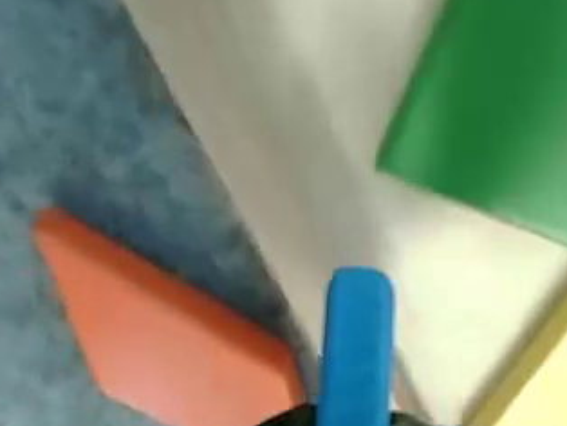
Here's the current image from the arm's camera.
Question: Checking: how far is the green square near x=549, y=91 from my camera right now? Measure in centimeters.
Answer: 11.1 centimeters

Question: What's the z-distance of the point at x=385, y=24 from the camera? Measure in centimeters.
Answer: 11.6 centimeters

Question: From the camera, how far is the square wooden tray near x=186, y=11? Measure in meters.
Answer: 0.122 meters

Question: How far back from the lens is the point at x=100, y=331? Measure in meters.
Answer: 0.148 meters

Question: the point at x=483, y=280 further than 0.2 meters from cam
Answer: no

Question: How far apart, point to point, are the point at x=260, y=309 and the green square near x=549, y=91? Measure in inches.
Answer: 2.6 inches

